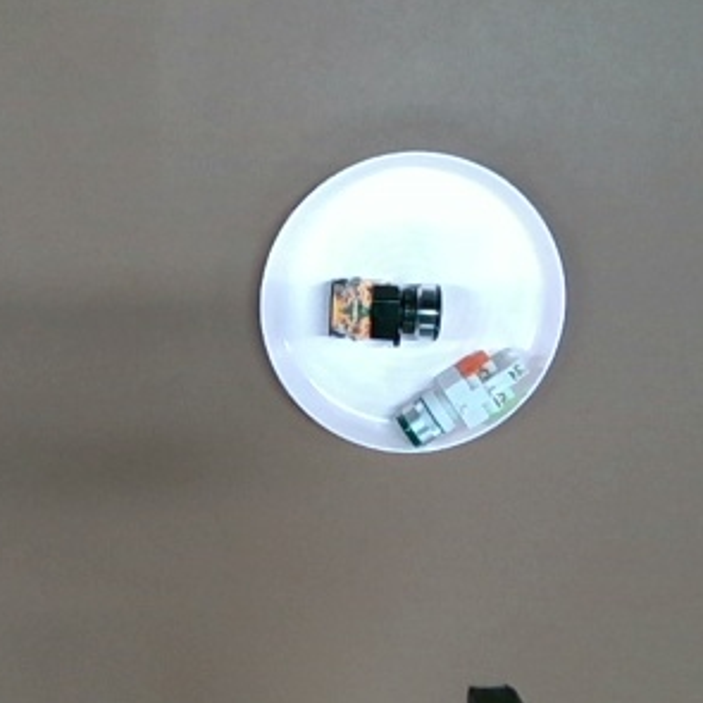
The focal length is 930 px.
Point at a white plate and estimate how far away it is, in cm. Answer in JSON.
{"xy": [406, 218], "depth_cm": 56.1}
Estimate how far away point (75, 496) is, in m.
0.617
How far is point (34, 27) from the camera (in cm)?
55.4
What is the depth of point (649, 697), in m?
0.627
